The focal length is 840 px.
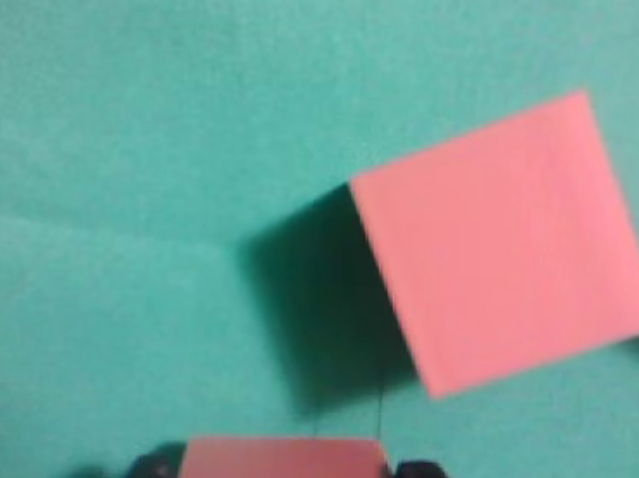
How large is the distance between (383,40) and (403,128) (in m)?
0.014

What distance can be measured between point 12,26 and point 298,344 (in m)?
0.070

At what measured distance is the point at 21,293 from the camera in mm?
143

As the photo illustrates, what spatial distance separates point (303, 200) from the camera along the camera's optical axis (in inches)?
5.35

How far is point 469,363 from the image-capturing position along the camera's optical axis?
10.7 centimetres

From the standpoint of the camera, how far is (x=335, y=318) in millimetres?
138

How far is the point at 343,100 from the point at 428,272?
0.128 ft

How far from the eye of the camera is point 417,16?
130 mm

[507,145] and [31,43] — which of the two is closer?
[507,145]

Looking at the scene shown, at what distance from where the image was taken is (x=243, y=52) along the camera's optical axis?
134 millimetres

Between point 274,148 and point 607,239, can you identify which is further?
point 274,148

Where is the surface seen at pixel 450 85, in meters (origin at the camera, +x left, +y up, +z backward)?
(-0.020, 0.023, -0.131)

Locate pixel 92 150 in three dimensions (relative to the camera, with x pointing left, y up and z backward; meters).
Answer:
(0.038, 0.015, -0.139)

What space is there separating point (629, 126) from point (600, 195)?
0.105 ft

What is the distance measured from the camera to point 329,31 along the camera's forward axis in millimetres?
132

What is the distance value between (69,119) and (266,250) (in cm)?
3.9

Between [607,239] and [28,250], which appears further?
[28,250]

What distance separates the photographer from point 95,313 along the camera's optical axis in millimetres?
142

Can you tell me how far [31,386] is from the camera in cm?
14.5

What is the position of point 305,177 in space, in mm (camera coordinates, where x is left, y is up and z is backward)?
(2, 10, -135)

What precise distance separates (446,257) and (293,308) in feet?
0.130
